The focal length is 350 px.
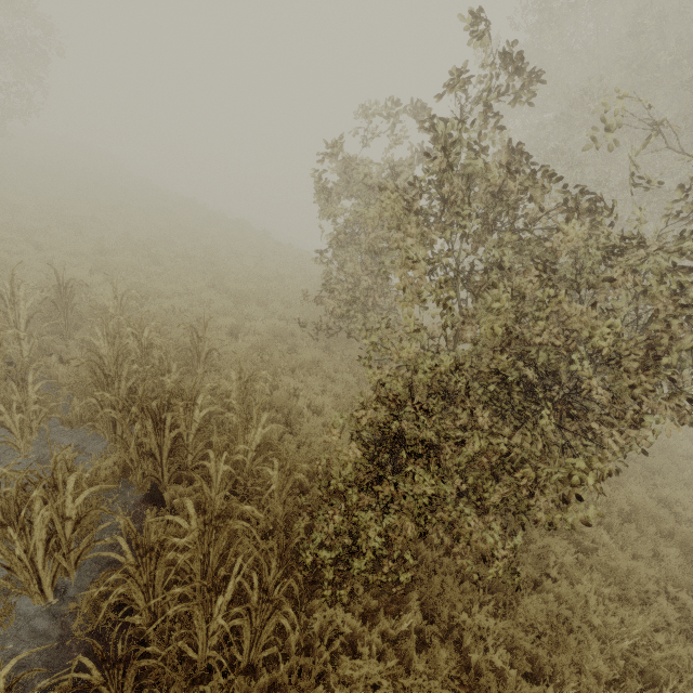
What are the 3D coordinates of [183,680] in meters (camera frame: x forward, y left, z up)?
(3.14, 1.48, -3.03)

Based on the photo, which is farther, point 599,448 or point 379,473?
point 599,448

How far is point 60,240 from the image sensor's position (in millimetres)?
11758

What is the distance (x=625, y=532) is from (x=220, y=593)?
7061 mm

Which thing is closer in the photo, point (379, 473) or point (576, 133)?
point (379, 473)

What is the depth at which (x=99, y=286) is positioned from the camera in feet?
31.2

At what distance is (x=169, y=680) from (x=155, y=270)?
1112 centimetres

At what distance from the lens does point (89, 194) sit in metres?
18.3

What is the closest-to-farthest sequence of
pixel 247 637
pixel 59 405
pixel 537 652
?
1. pixel 247 637
2. pixel 537 652
3. pixel 59 405

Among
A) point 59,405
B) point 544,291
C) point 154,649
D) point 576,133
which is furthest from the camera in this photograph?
point 576,133

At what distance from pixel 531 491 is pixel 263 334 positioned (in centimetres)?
681

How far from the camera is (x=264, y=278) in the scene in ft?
42.8

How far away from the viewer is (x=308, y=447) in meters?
5.93

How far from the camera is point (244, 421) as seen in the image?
6137mm

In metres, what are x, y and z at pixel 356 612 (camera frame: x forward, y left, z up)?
(4.05, -0.12, -3.10)

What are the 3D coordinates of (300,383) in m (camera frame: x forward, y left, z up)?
(7.51, 1.00, -0.81)

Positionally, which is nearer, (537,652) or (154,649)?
(154,649)

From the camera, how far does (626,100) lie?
35.0ft

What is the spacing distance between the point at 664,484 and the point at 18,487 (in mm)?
10926

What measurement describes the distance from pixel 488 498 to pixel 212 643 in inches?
130

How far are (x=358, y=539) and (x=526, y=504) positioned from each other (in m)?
2.11
